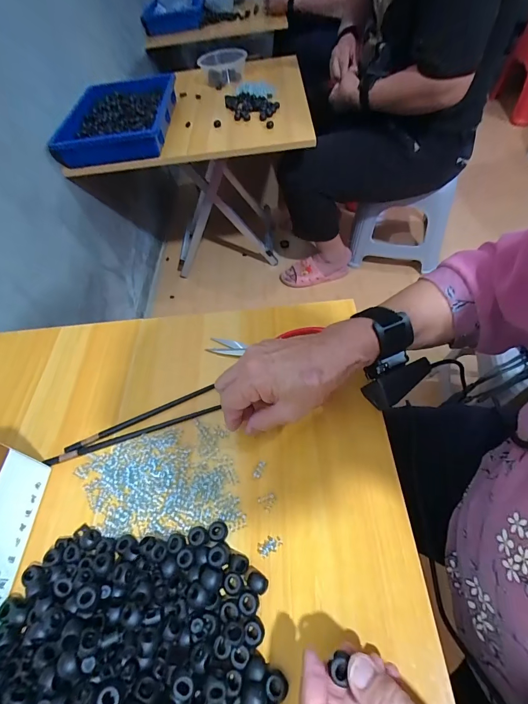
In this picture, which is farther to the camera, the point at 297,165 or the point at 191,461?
the point at 297,165

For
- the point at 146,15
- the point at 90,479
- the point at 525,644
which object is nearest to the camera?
the point at 525,644

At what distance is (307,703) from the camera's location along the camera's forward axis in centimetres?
20.1

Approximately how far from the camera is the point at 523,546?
242mm

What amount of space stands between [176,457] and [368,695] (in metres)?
0.238

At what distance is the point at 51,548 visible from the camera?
1.030 feet

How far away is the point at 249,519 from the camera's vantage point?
1.030 ft

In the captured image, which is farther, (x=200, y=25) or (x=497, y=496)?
(x=200, y=25)

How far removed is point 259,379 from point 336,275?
0.982 m

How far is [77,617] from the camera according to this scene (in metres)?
0.260

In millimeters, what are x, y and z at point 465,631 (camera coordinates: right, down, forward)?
(194, 269, 322)

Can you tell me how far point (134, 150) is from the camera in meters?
0.755

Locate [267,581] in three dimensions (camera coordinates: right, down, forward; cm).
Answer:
(0.3, 19.2, 28.0)

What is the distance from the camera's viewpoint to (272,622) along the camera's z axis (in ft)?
0.891

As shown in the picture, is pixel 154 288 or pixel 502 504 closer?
pixel 502 504

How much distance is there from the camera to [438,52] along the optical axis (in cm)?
70.2

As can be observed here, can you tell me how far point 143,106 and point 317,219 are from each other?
0.550m

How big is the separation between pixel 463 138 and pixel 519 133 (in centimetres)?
137.0

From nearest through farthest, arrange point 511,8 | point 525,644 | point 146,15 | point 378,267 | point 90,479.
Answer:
point 525,644
point 90,479
point 511,8
point 378,267
point 146,15

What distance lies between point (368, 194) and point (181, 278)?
0.739 metres

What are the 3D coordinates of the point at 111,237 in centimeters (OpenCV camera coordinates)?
(-46.0, -34.5, 100.8)

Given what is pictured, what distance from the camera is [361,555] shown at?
0.289 metres

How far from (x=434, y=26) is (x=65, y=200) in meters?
0.872
